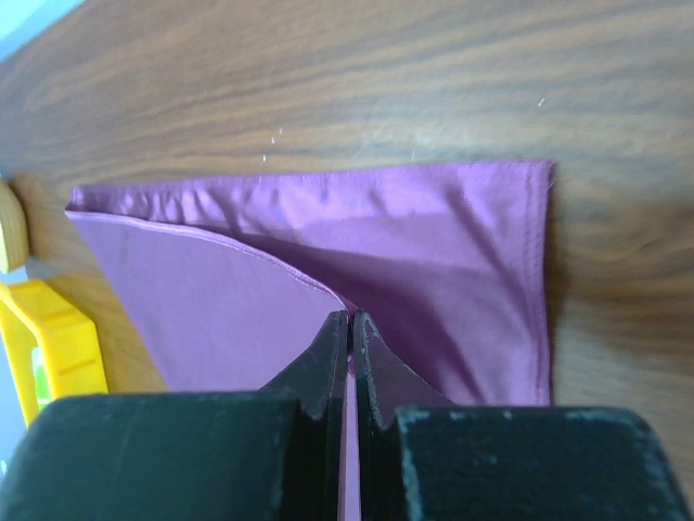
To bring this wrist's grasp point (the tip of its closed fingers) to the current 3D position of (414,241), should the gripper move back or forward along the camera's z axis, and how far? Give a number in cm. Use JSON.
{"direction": "forward", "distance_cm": 3.8}

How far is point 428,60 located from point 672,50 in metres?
0.080

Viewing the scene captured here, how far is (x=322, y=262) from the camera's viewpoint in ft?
0.745

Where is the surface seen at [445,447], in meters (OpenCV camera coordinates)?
(0.007, 0.013, 0.031)

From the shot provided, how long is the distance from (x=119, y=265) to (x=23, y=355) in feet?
1.319

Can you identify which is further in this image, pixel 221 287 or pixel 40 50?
pixel 40 50

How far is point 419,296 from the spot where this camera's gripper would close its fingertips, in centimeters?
5.1

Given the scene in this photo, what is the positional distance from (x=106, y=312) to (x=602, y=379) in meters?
0.507

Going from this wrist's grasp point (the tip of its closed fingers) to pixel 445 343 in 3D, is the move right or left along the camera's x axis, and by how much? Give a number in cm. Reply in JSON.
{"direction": "right", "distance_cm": 4.1}

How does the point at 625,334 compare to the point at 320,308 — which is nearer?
the point at 625,334

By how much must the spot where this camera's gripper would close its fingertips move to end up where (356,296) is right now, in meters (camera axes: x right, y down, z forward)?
(0.002, -0.003, 0.067)

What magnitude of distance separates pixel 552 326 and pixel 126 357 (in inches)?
18.64

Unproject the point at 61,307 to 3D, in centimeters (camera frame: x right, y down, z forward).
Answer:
(-37.7, 5.2, 54.0)

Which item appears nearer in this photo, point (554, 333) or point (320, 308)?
point (554, 333)

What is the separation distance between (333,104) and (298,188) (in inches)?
1.91

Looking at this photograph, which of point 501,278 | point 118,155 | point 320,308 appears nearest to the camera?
point 501,278

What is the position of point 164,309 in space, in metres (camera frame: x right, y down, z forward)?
(-0.168, 0.037, 0.372)

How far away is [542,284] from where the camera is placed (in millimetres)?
157

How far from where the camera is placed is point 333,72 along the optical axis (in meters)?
0.198

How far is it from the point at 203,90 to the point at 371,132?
137 mm

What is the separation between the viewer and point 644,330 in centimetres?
14.0

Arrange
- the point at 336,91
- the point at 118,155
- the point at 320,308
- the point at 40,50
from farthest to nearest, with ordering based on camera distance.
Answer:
the point at 40,50
the point at 118,155
the point at 320,308
the point at 336,91

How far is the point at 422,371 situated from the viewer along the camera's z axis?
0.658 ft

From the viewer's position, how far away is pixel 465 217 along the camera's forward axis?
0.170 m

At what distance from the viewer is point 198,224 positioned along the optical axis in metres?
0.301

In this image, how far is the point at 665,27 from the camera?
11.9 cm

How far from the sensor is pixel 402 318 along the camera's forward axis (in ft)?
0.657
